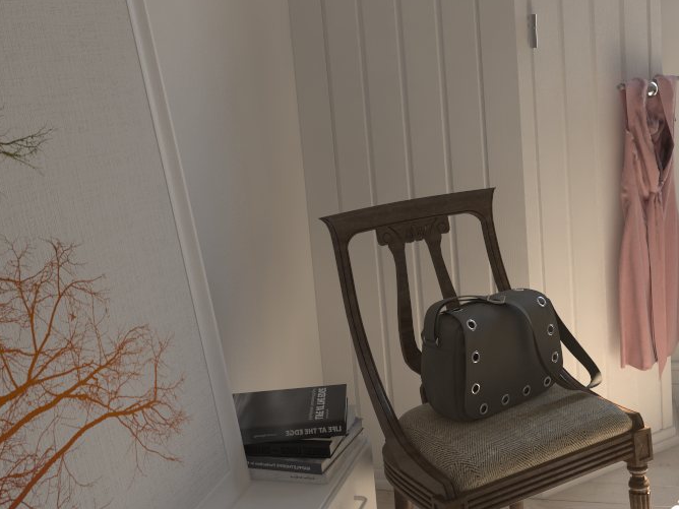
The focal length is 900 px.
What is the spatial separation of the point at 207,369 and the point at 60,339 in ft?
1.35

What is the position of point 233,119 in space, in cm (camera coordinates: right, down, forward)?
(-24, -31, 207)

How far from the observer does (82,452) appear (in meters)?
1.33

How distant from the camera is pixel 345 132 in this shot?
2.43 m

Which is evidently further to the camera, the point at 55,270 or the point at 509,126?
the point at 509,126

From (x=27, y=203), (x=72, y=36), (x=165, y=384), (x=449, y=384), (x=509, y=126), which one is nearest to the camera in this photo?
(x=27, y=203)

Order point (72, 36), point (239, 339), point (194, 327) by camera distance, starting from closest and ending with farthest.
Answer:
1. point (72, 36)
2. point (194, 327)
3. point (239, 339)

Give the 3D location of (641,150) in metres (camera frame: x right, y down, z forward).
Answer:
(0.82, -0.28, 2.38)

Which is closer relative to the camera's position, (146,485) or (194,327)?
(146,485)

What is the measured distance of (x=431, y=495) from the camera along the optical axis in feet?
5.64

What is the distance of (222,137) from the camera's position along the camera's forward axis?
2021 millimetres

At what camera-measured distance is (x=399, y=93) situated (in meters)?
2.35

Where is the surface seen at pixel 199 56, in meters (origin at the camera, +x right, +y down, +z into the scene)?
(-0.30, -0.42, 1.92)

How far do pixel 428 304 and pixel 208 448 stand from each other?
97 centimetres

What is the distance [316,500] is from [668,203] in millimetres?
1437

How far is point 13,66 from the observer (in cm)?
127

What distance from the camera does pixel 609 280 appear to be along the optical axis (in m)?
2.49

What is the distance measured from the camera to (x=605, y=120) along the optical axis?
2398 mm

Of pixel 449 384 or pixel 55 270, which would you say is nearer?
pixel 55 270

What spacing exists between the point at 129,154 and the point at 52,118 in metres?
0.19

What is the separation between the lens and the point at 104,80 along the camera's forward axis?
1473 mm

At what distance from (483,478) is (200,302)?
0.62m

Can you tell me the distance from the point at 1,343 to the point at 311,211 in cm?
138
